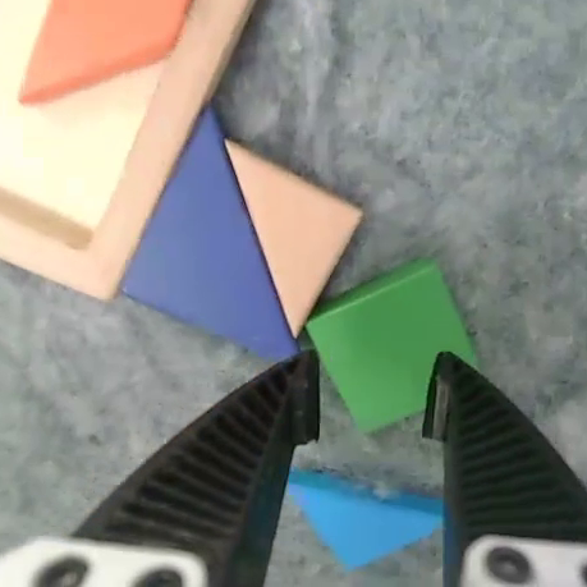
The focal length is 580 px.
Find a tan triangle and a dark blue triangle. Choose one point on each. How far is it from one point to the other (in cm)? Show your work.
Tan triangle: at (294, 234), depth ≈ 13.6 cm
Dark blue triangle: at (207, 247), depth ≈ 13.5 cm
Offset in the image plane ≈ 2.0 cm
Depth offset = 13.6 - 13.5 = 0.1 cm
Distance = √(offset in the image plane² + depth offset²) = √(2.0² + 0.1²) = 2.0 cm
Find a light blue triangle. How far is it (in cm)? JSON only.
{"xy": [360, 517], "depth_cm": 15.7}
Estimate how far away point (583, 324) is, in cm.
15.5
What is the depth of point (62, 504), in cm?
16.0
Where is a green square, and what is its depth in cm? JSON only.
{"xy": [390, 339], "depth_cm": 14.5}
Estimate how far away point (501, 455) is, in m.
0.095
